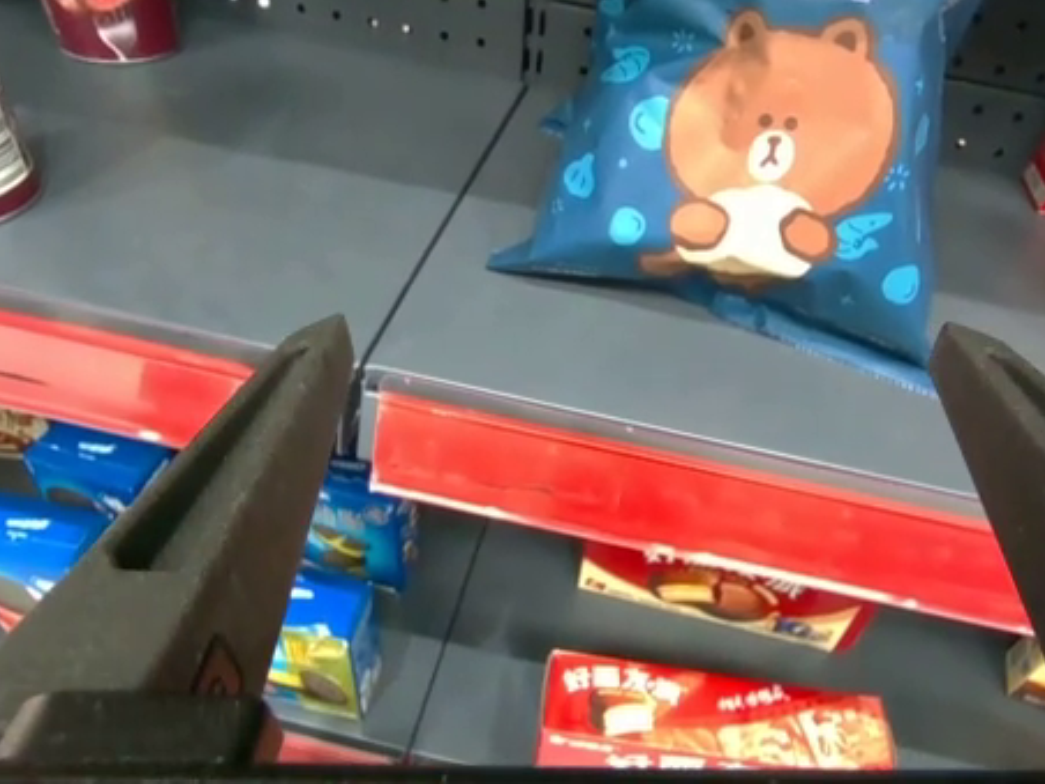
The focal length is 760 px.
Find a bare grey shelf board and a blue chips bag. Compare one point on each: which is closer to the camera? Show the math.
Bare grey shelf board: at (923, 660), depth ~ 69.1 cm
Blue chips bag: at (738, 195), depth ~ 29.2 cm
Depths: 29.2 < 69.1
Closer to the camera: blue chips bag
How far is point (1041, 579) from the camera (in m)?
0.093
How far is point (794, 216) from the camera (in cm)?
28.9
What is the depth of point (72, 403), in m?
0.311
